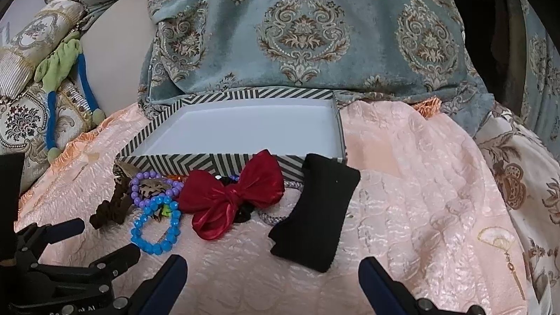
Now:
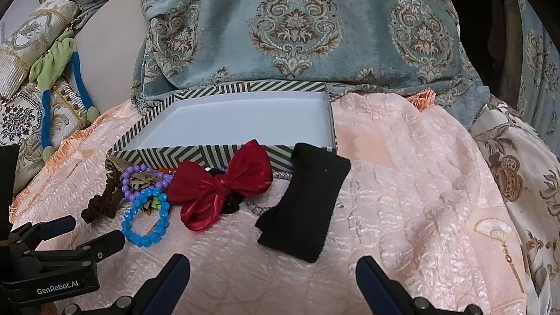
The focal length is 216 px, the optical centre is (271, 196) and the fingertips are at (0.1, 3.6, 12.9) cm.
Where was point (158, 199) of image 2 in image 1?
[169, 207]
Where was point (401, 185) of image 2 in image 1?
[408, 195]
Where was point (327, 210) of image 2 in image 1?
[338, 221]
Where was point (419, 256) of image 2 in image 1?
[425, 266]
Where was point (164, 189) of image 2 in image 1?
[175, 196]
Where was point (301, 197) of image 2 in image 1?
[313, 207]
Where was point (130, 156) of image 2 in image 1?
[139, 161]
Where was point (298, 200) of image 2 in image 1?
[309, 211]
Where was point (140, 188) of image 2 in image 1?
[150, 195]
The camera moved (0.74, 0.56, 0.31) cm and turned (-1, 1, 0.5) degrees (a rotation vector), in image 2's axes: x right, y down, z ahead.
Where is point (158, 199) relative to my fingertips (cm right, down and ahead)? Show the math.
In image 1: (169, 207)
Lens distortion: too large to triangulate
Depth by eye ~ 20.3 cm
Right of the camera ~ -11.7 cm
Down from the camera ~ 0.3 cm
From the fingertips = (right, down, depth) - fingertips = (-11.7, 0.3, 20.3) - (0.1, 3.6, 12.9) = (-11.8, -3.3, 7.4) cm
Between the fingers? no
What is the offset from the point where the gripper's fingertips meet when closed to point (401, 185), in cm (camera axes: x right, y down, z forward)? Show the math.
In image 1: (408, 195)
Lens distortion: too large to triangulate
Depth by eye ~ 20.7 cm
Right of the camera ~ 14.4 cm
Down from the camera ~ -1.2 cm
From the fingertips = (right, down, depth) - fingertips = (14.4, -1.2, 20.7) - (0.1, 3.6, 12.9) = (14.3, -4.8, 7.8) cm
Between the fingers? no
